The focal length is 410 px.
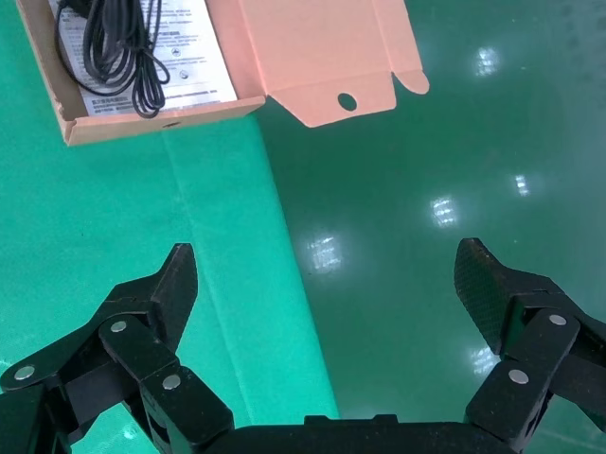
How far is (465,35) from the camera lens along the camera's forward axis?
2.171 feet

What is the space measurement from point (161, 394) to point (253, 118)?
412mm

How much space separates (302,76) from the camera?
47.5 centimetres

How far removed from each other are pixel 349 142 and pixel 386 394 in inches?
12.95

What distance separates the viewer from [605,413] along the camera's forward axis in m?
0.095

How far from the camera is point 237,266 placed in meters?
0.428

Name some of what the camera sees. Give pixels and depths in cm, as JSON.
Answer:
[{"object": "box", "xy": [159, 123], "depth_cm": 37.8}]

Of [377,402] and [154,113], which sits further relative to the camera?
[377,402]

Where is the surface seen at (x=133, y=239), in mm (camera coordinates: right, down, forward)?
(-154, 12, 372)

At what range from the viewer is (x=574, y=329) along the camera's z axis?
9.5 cm

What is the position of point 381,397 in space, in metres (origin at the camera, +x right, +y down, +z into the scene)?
(0.099, 0.217, 0.521)

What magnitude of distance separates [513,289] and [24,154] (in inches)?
14.43

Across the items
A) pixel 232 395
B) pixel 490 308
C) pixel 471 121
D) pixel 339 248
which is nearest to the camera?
pixel 490 308

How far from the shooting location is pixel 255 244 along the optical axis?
1.452 ft

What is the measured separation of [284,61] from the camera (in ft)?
1.515

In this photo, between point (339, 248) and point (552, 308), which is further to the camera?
point (339, 248)

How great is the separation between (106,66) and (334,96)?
0.846 feet

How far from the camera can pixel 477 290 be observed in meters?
0.134
